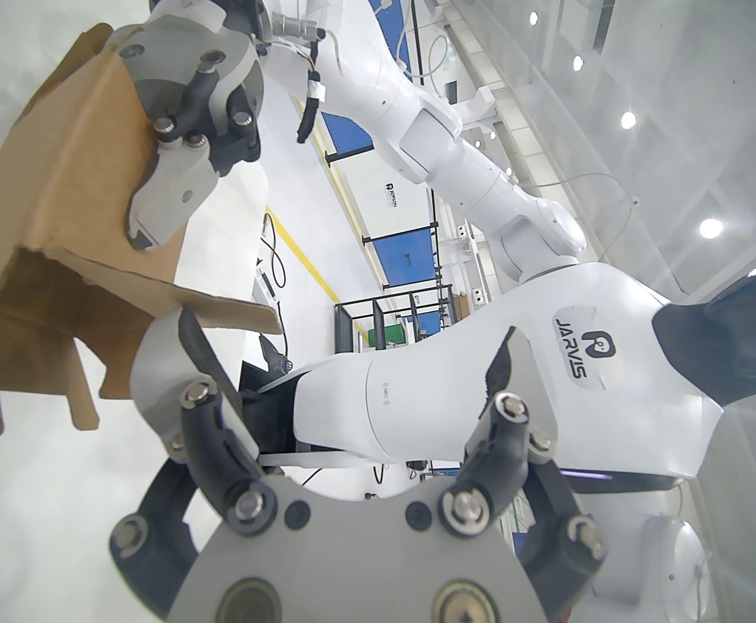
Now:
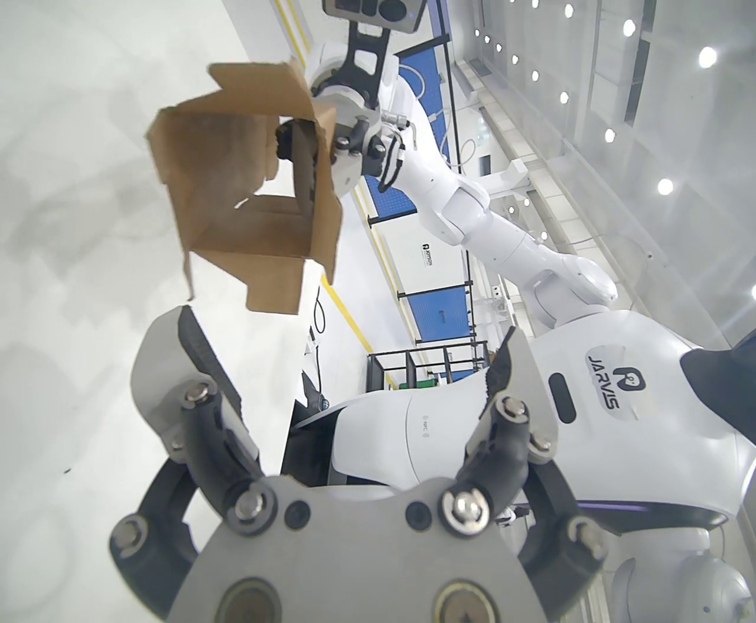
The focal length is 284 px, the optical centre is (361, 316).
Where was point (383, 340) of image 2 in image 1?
[349, 288]
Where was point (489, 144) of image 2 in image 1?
[455, 68]
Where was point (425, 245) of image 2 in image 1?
[389, 185]
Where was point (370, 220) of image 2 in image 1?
[328, 158]
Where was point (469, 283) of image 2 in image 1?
[434, 224]
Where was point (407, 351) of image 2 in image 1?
[374, 299]
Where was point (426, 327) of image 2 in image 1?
[393, 271]
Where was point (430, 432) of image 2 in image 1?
[391, 400]
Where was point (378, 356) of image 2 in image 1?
[345, 305]
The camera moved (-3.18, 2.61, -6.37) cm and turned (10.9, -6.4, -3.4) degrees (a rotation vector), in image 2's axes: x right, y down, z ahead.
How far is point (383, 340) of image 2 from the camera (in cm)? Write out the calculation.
Same point in image 1: (349, 288)
Lens distortion: small
Without the rotation = (349, 288) rotated by (-10.9, 6.4, 3.4) degrees = (381, 342)
Shift in x = 381 − 383 = -2 px, too small to triangulate
Depth by eye ≈ 329.3 cm
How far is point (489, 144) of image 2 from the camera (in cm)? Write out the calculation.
Same point in image 1: (455, 68)
Lens distortion: too large to triangulate
Depth by eye ≈ 512.8 cm
